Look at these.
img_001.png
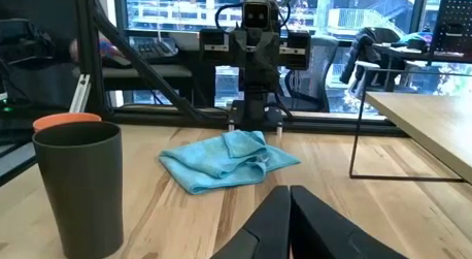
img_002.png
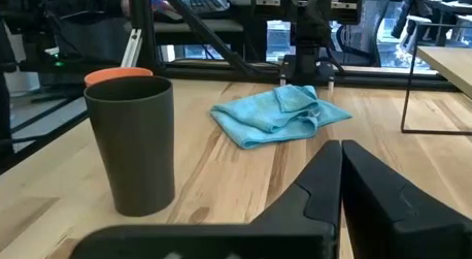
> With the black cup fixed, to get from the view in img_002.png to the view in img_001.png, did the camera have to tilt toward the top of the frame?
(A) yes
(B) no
(A) yes
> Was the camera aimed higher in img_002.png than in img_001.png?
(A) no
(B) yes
(A) no
